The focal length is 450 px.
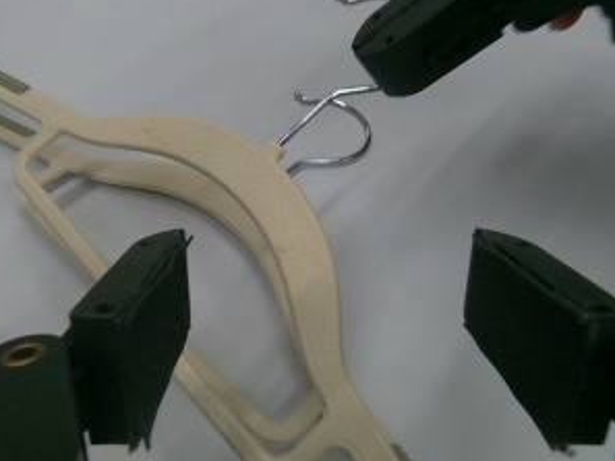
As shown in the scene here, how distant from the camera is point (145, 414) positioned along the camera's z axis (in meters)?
0.073

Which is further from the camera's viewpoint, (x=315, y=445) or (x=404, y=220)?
(x=404, y=220)

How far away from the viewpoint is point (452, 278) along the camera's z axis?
19.1 cm

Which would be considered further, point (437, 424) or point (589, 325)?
point (437, 424)

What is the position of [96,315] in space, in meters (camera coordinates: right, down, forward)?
(-0.032, 0.013, 0.065)

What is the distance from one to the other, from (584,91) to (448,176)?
12.1 centimetres

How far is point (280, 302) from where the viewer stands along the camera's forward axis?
6.80 inches

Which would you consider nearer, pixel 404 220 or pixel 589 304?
pixel 589 304

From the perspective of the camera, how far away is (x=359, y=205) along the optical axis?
208 mm

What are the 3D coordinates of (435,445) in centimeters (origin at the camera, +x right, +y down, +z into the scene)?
(4.3, 7.3, 15.3)

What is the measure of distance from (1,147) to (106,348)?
0.189 meters

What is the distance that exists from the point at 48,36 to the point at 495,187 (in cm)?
26.1

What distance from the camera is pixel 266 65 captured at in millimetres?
258

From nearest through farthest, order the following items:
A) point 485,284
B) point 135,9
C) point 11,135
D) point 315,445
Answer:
point 485,284 → point 315,445 → point 11,135 → point 135,9

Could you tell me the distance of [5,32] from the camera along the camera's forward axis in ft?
0.823

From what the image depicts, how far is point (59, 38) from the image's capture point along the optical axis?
0.253 m

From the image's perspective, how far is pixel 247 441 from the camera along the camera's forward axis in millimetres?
146

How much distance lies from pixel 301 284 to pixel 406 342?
46mm

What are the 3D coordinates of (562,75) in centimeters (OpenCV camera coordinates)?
(15.4, -9.4, 28.1)

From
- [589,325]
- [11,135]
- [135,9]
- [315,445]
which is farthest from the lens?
[135,9]

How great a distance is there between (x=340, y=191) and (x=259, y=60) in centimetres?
10.3

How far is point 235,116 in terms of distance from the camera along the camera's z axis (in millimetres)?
232

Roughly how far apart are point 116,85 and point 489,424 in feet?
0.766
